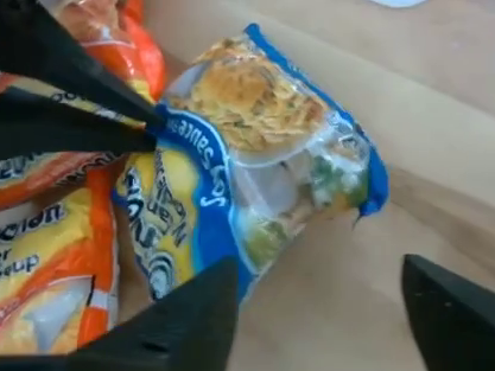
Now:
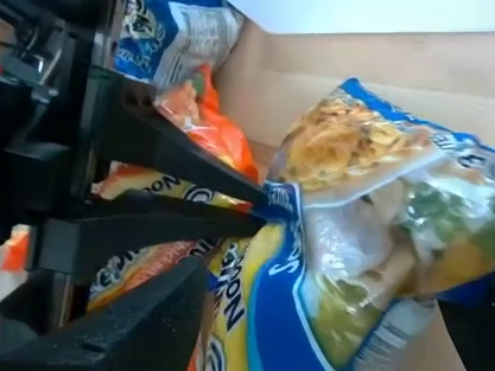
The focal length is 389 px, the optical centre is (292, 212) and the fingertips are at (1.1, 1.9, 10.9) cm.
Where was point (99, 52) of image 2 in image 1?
out of view
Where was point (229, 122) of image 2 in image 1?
[150, 40]
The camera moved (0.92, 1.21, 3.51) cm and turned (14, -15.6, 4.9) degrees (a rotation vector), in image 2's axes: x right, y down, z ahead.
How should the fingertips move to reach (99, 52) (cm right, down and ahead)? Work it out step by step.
Same point in image 1: out of view, so can't triangulate
Estimated depth ≈ 14.0 cm
Right of the camera = (x - centre x) × depth / focal length = (99 - 292) × 14.0 / 389 = -6.9 cm
Down from the camera = (y - centre y) × depth / focal length = (52 - 212) × 14.0 / 389 = -5.8 cm
From the fingertips = (right, down, depth) - fingertips = (-6.9, -5.8, 14.0) - (1.1, 1.9, 10.9) = (-8.0, -7.7, 3.1) cm
Between the fingers? no
